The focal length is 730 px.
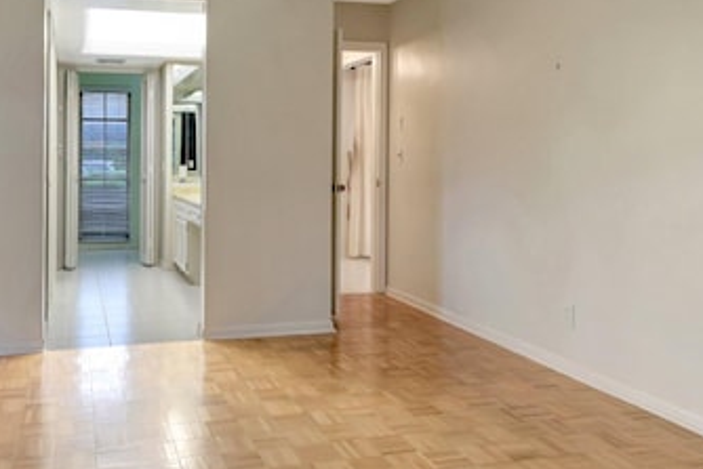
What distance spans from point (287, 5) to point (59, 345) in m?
2.61

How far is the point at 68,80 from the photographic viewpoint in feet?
26.2

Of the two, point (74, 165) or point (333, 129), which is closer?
point (333, 129)

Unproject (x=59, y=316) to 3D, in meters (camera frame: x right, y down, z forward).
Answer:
(-2.13, 0.59, 5.28)

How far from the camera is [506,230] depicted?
185 inches

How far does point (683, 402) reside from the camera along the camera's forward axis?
3.46 m

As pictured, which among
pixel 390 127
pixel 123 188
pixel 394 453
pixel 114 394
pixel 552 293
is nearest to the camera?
pixel 394 453

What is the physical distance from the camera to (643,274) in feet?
12.0

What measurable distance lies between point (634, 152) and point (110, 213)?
721cm

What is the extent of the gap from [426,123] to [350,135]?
3021 millimetres

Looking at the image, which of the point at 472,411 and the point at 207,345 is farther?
the point at 207,345

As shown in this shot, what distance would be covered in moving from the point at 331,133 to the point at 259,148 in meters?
0.53

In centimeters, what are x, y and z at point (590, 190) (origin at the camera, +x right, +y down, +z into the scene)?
(125, -24, 396)

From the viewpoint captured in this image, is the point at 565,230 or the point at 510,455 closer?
the point at 510,455

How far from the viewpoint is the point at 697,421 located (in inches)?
133

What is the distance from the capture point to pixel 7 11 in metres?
4.12

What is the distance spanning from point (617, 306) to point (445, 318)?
68.5 inches

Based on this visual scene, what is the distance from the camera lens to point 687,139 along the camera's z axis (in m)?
3.35

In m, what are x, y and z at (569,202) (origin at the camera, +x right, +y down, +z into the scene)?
(1.18, -0.18, 4.12)

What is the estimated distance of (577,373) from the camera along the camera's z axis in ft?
13.5

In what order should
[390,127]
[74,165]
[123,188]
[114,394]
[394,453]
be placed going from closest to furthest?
[394,453]
[114,394]
[390,127]
[74,165]
[123,188]

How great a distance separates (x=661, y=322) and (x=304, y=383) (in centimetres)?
175

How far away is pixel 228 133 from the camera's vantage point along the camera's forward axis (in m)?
4.65
